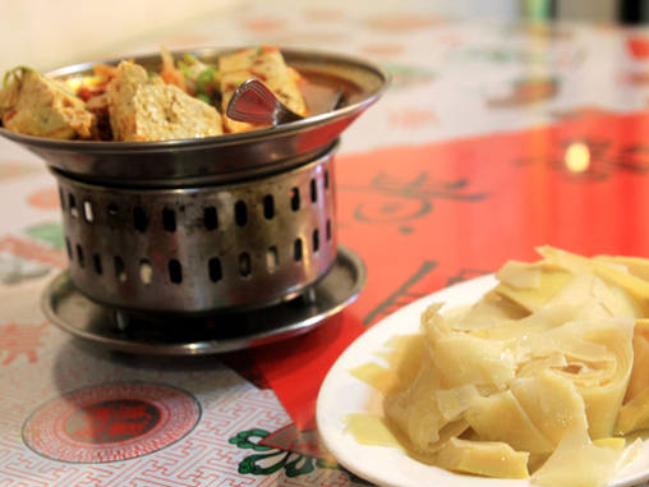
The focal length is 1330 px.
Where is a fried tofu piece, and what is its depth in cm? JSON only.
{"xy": [155, 109], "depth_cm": 66.5}
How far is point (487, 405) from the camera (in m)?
0.571
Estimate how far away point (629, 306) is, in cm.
64.3
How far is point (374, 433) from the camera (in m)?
0.579
